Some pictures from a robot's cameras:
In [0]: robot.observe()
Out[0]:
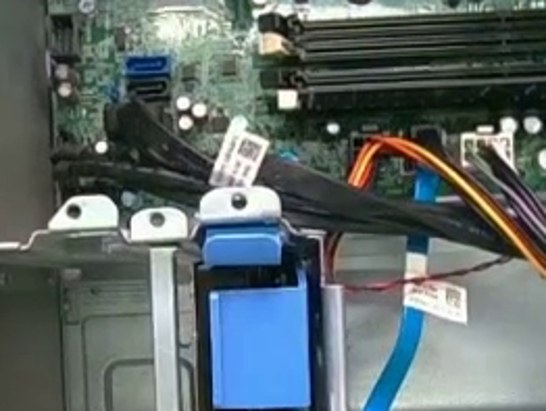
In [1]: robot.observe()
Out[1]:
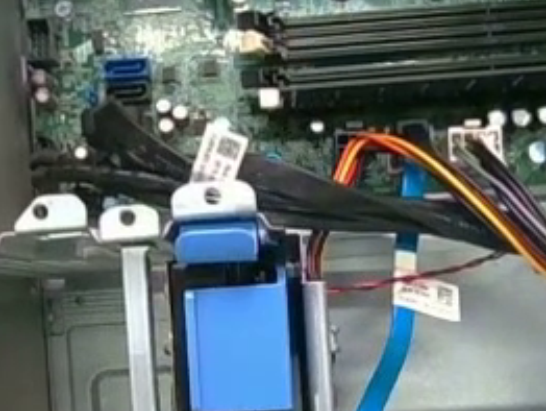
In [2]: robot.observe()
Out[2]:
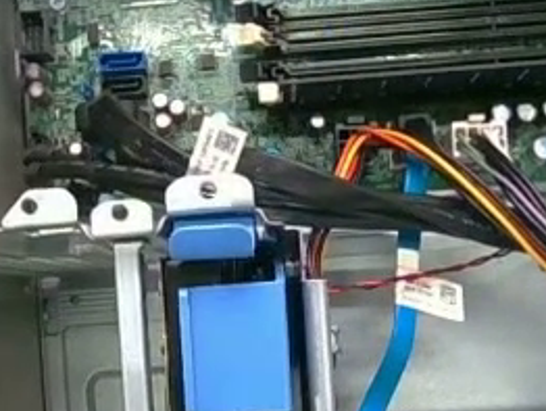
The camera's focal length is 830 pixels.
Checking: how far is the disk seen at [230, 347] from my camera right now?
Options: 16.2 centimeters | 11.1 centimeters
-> 16.2 centimeters
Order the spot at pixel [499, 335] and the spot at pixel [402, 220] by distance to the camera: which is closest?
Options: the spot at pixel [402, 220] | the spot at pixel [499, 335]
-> the spot at pixel [402, 220]
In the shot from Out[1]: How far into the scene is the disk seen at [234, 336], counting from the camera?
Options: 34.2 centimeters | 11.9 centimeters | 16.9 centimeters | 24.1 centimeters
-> 16.9 centimeters
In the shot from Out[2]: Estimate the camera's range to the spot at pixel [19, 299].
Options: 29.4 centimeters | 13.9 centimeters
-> 29.4 centimeters
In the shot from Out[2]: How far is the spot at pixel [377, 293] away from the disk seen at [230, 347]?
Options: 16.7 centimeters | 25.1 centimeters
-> 16.7 centimeters
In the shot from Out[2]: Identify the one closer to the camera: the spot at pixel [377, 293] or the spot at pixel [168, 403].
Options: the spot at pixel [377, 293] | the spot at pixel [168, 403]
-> the spot at pixel [168, 403]
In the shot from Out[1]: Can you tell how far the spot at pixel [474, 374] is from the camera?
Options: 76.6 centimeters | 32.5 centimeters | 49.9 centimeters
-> 32.5 centimeters
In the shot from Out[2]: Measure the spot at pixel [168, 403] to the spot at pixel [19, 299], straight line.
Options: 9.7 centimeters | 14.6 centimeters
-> 14.6 centimeters
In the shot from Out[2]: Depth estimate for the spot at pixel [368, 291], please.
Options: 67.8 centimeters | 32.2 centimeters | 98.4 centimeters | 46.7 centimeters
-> 32.2 centimeters
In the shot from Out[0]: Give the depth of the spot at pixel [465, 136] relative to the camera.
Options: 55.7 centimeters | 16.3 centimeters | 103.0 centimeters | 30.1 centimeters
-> 30.1 centimeters
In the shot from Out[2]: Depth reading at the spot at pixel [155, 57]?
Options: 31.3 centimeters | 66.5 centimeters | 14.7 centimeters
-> 31.3 centimeters
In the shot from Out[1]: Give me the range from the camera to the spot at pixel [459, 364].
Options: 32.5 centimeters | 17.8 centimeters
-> 32.5 centimeters
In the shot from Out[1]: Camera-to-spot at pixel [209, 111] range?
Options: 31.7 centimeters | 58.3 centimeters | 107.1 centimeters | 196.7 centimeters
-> 31.7 centimeters
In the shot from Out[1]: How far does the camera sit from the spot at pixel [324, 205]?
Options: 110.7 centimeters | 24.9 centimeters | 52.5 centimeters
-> 24.9 centimeters
